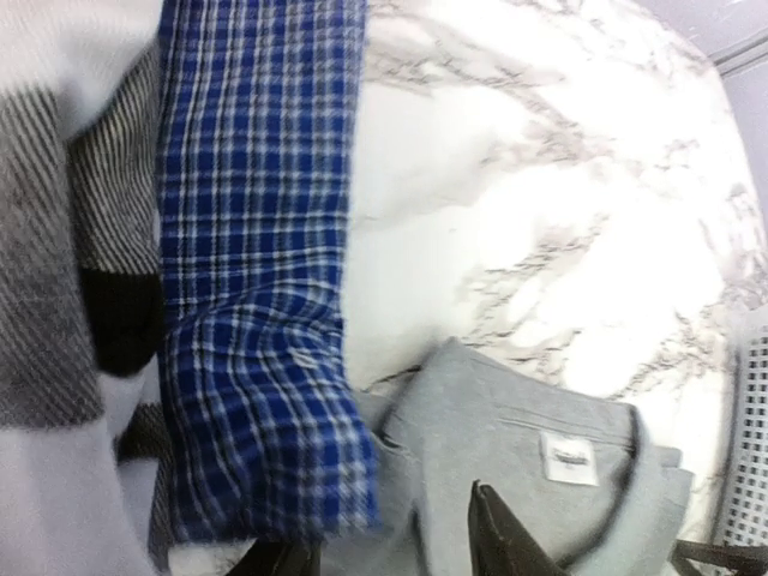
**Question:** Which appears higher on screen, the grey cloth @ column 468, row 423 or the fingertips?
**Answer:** The grey cloth @ column 468, row 423

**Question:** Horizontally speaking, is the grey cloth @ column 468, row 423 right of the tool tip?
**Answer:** Yes

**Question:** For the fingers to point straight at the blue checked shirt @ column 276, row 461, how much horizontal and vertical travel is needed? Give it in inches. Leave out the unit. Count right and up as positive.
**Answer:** -0.9, +1.2

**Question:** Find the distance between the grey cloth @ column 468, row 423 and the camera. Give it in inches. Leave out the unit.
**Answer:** 6.0

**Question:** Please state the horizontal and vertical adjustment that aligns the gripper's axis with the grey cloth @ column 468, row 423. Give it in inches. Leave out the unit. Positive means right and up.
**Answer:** +1.1, -0.9

